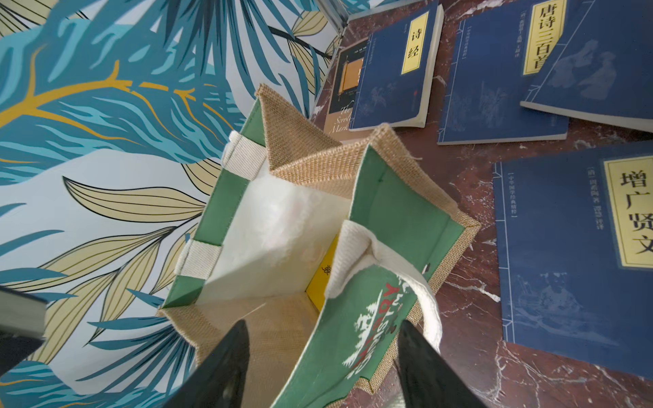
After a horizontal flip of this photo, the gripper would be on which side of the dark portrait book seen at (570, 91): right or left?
right

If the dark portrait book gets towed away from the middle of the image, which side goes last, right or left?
left

